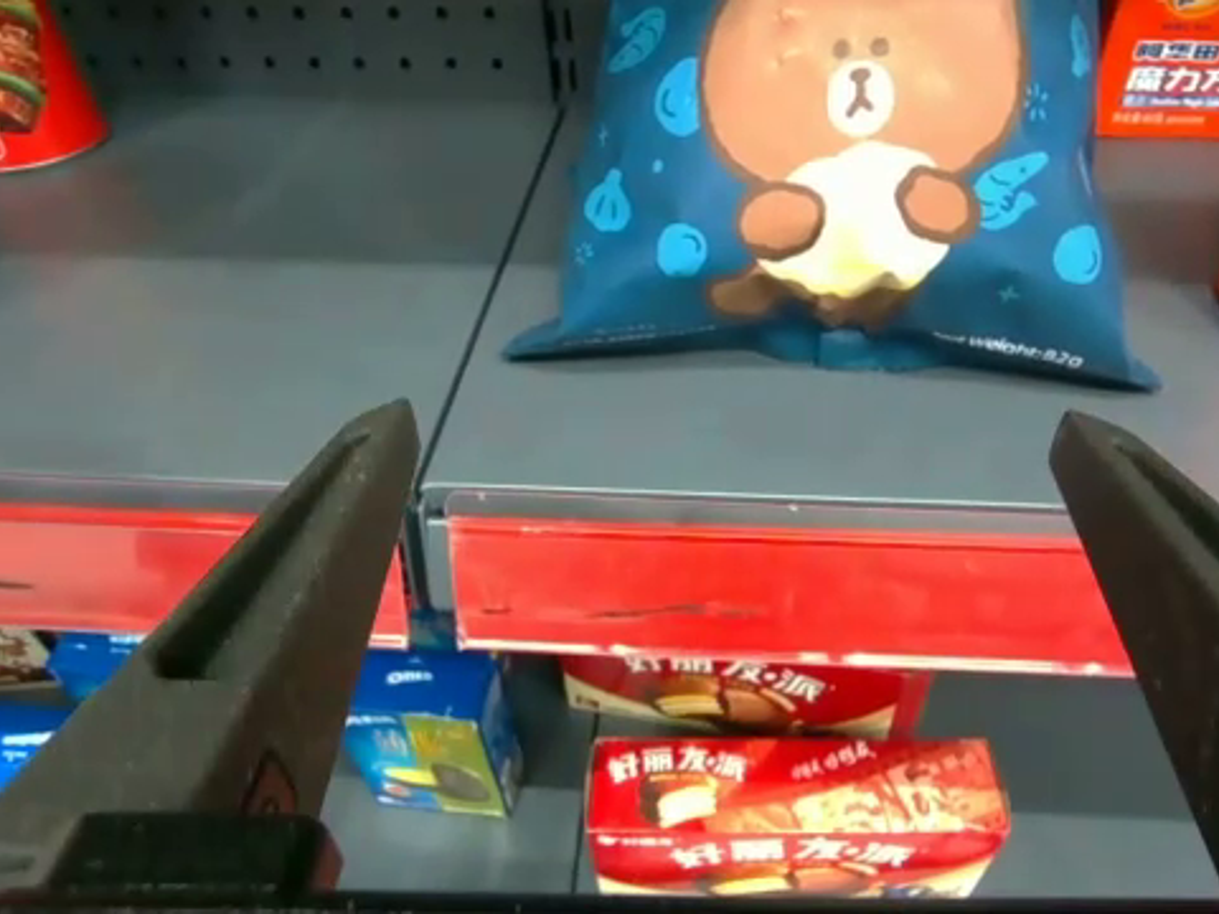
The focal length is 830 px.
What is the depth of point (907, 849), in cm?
47.9
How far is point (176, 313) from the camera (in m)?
0.304
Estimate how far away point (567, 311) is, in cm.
25.9
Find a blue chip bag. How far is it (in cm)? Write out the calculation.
Pixel: (841, 214)
Edge pixels: (576, 167), (1096, 193)
Span in pixels = √((1096 − 576)² + (193 − 167)²) = 521 px
Physical span ≈ 15.1 cm
Depth = focal length × physical span / span in pixels = 830 × 15.1 / 521 = 24.1 cm
